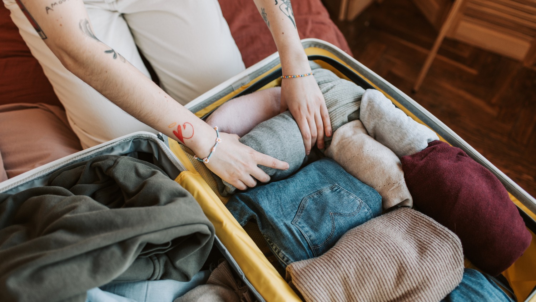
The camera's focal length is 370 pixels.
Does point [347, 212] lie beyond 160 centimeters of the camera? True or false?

false

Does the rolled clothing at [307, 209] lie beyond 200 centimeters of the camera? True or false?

false

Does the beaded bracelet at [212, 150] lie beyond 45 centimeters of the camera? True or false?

true

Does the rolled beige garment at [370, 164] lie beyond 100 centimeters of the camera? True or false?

false

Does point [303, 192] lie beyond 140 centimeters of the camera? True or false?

false

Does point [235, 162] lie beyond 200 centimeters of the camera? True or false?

false

